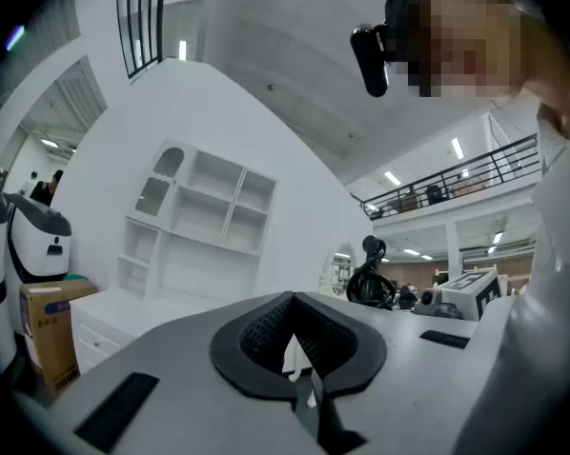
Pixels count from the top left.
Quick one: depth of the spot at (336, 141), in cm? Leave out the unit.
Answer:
448.4
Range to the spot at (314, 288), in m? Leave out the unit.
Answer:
1.409
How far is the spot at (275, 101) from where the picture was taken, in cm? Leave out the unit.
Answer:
346.7
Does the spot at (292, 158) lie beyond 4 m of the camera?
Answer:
No.
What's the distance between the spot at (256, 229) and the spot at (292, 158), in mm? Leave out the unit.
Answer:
924
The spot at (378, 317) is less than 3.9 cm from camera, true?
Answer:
No.
